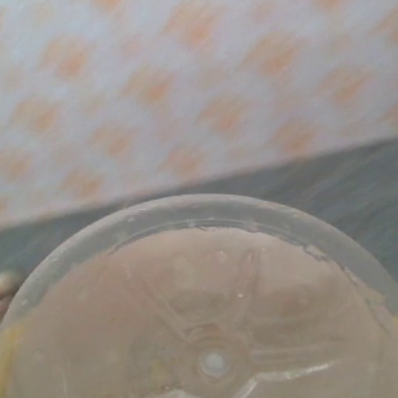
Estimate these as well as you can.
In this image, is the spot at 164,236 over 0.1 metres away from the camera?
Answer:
Nope
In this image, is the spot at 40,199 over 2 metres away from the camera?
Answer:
Nope
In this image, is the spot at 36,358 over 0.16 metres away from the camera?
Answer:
Nope
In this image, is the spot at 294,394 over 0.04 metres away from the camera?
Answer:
Yep
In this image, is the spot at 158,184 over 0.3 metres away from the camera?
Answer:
Yep
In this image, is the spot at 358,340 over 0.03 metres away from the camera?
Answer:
Yep
